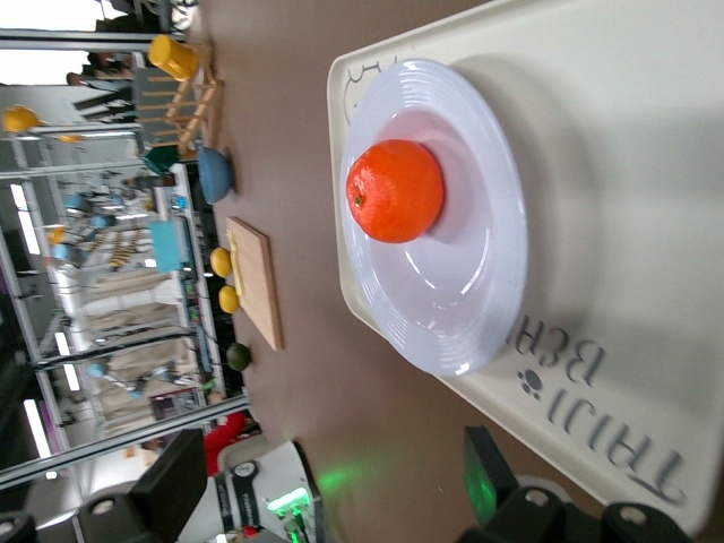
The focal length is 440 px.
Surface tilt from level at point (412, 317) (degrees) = 30
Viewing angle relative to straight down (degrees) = 65
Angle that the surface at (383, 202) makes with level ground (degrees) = 35
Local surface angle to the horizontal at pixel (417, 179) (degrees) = 80
